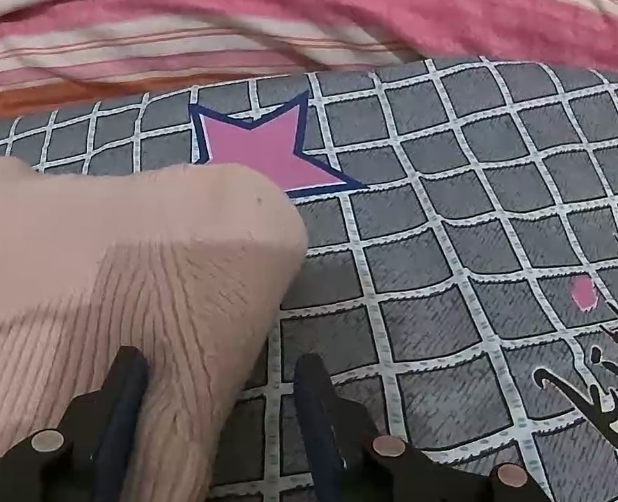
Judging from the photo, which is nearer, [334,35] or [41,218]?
[41,218]

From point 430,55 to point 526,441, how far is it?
0.254m

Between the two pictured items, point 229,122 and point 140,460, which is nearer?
point 140,460

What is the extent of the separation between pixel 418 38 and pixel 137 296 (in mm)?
258

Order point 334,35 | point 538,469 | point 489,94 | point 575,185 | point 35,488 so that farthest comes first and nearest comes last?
point 334,35 → point 489,94 → point 575,185 → point 538,469 → point 35,488

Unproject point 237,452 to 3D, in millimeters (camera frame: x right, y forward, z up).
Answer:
(-21, 128, -66)

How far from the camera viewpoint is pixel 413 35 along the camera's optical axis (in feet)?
0.891

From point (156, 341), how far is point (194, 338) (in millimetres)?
11

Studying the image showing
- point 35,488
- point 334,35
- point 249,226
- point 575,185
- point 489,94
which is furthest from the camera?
point 334,35

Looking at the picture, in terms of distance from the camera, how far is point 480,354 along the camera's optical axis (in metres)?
0.151

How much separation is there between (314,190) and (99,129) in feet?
0.562

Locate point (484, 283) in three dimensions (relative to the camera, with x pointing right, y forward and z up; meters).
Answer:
(0.080, 0.182, -0.014)

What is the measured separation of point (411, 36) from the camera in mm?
272

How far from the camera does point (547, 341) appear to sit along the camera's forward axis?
153mm

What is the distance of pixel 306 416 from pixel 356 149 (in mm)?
194

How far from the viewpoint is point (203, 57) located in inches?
11.70

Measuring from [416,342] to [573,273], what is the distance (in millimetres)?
99

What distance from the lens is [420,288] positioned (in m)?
0.183

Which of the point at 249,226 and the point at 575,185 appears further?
the point at 575,185

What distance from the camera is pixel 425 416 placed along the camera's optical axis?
0.439ft

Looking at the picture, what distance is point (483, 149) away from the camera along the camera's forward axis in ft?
0.803

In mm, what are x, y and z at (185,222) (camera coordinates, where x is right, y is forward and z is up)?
(-47, 158, 11)

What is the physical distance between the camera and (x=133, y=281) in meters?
0.132
